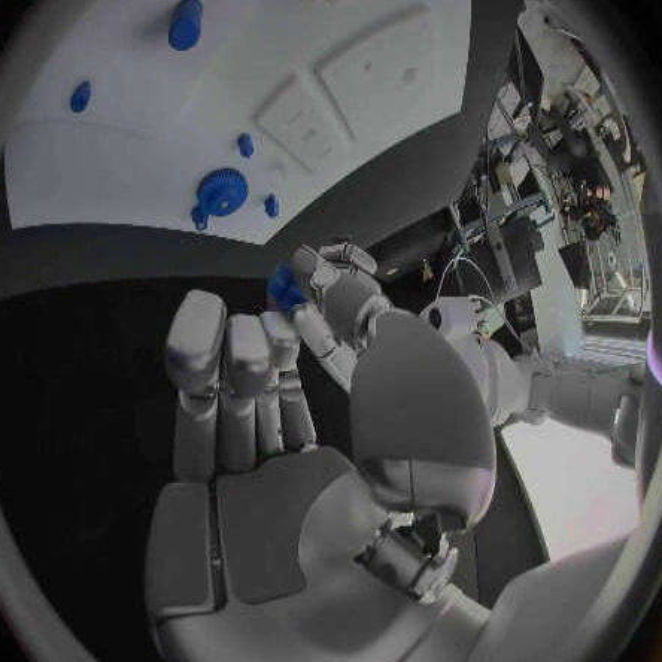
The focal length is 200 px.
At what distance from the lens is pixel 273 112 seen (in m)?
0.13

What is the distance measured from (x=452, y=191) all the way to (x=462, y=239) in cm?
71.2

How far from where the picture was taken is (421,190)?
0.41 metres

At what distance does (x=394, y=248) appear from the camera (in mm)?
1405

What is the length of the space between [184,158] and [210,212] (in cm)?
6.5

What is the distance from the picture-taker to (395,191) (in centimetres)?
38.9

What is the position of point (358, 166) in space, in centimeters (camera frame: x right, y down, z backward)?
(4.5, -20.0, -26.5)

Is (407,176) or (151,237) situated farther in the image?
(407,176)

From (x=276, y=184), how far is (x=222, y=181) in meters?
0.08

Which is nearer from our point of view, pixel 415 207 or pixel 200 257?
pixel 200 257

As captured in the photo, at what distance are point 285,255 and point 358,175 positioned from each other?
25.8cm

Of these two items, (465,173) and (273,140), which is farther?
(465,173)

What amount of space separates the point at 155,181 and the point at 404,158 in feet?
1.17

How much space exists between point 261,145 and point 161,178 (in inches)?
4.26

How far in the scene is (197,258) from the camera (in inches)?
11.97

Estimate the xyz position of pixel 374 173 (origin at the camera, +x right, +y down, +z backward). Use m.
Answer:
(0.079, -0.218, -0.304)

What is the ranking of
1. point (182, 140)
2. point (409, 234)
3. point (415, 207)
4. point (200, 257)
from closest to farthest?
point (182, 140) < point (200, 257) < point (415, 207) < point (409, 234)

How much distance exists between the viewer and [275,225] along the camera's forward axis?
0.33m

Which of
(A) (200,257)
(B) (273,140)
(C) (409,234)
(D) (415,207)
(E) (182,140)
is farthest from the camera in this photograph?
(C) (409,234)

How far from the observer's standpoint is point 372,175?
30.6 cm

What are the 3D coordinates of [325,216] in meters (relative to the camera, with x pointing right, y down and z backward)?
(-0.009, -0.190, -0.391)

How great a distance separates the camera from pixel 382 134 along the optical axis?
213 mm

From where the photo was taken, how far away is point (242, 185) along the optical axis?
0.19 metres
